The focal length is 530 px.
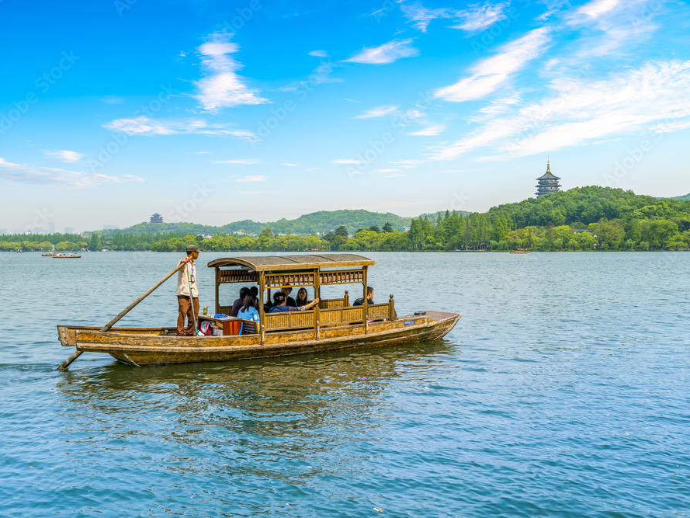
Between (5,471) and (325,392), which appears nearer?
(5,471)

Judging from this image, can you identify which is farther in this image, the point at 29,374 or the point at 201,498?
the point at 29,374

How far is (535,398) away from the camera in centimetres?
1434

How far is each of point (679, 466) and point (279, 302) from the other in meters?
13.1

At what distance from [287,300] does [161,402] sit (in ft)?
22.4

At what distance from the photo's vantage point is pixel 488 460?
1019cm

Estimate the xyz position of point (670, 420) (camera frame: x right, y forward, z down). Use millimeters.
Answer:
(7625, 12448, 3784)

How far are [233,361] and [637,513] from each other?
12.7 metres

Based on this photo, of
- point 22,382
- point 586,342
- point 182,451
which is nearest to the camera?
point 182,451

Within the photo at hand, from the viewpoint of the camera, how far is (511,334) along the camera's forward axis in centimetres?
2492

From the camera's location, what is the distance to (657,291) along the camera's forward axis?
45.6m

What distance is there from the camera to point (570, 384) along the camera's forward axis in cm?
1577

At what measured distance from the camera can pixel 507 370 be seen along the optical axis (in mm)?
17617

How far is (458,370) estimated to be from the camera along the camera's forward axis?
17654 millimetres

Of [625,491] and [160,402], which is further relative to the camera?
[160,402]

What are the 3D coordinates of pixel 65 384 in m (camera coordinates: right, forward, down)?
(-8.23, 15.38, 3.69)

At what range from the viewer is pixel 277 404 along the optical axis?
13.6 meters

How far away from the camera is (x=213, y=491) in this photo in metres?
8.97

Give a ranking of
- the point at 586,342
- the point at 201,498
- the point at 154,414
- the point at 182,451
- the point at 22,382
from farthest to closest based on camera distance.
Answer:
the point at 586,342 → the point at 22,382 → the point at 154,414 → the point at 182,451 → the point at 201,498

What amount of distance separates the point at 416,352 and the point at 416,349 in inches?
27.4

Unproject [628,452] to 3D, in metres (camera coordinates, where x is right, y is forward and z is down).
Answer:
(5.65, 10.60, 3.86)

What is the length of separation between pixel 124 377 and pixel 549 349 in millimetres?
15736

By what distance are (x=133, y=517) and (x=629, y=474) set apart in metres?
8.62
